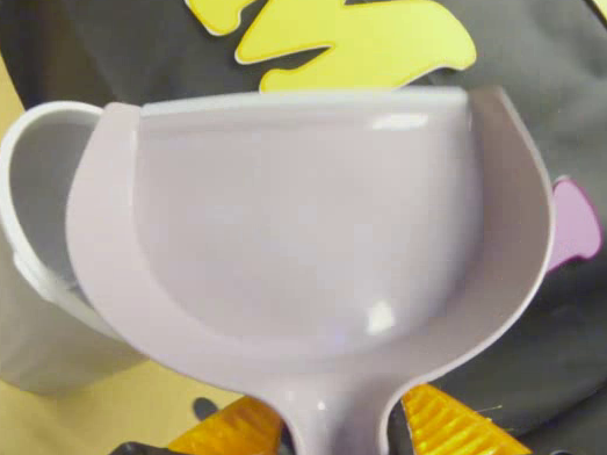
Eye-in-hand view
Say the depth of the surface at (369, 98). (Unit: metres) The camera is 0.19 metres from the surface at (369, 98).
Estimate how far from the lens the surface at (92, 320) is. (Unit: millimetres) About 151 millimetres.
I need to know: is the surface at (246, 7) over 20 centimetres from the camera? yes
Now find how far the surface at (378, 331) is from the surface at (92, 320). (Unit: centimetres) My estimate is 13 centimetres.
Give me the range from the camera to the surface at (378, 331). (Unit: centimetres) About 16 centimetres.
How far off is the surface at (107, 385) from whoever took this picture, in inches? The depth is 14 inches.
